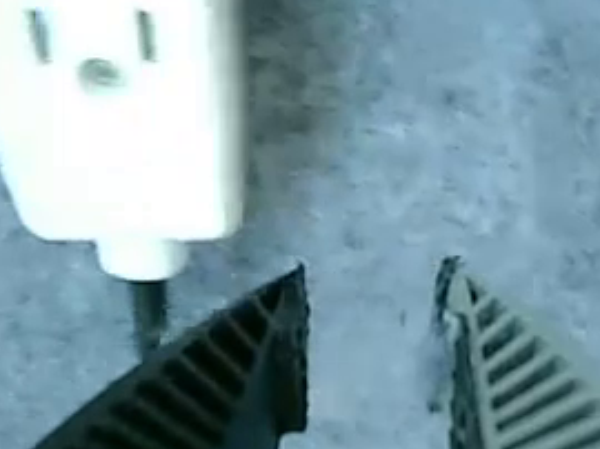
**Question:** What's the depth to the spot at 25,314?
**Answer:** 6 in

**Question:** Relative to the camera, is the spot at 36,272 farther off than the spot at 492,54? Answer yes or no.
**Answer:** yes

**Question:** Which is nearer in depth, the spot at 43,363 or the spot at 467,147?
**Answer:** the spot at 467,147

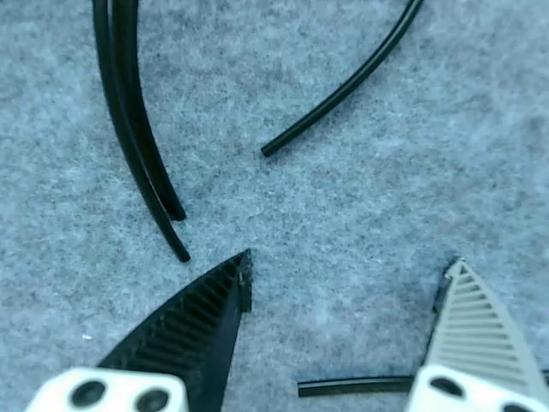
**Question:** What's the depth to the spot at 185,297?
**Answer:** 4 in

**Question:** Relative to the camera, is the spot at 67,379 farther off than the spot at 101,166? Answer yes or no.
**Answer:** no

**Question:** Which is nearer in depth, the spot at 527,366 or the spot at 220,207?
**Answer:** the spot at 527,366

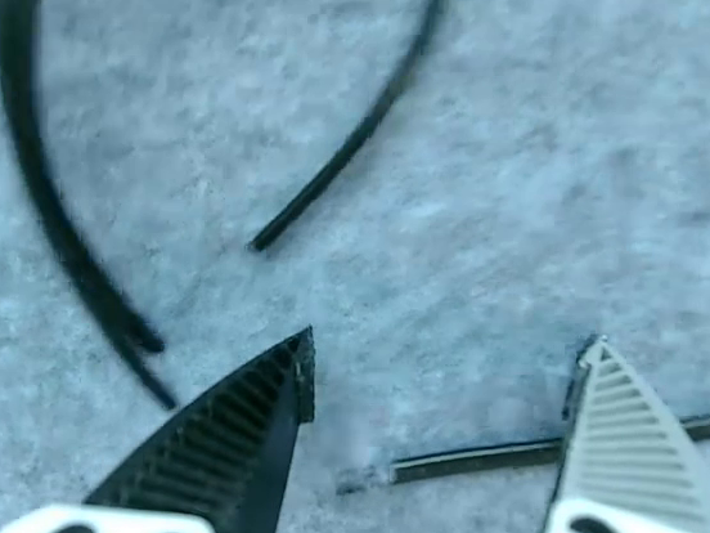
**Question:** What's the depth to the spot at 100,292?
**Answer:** 5 in

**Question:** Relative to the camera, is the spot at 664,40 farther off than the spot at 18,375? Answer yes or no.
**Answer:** no

